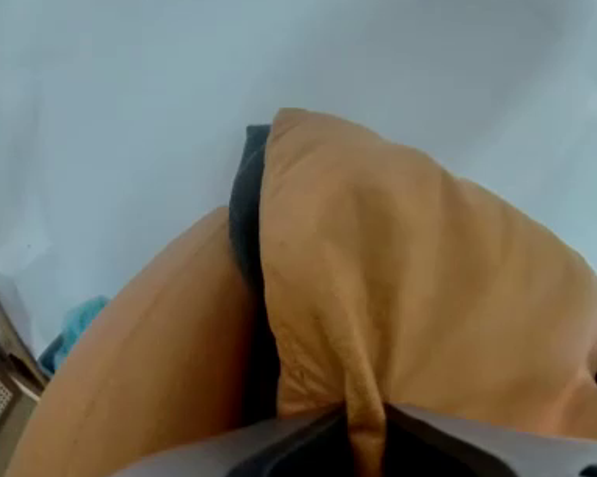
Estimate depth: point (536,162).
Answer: 24.2 cm or so.
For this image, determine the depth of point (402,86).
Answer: Estimated at 25.2 cm.
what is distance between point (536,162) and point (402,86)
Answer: 23.4 cm or so.
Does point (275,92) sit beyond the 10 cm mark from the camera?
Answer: yes
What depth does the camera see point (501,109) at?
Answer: About 23.7 cm from the camera.
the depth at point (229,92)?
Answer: 27.5 cm or so.
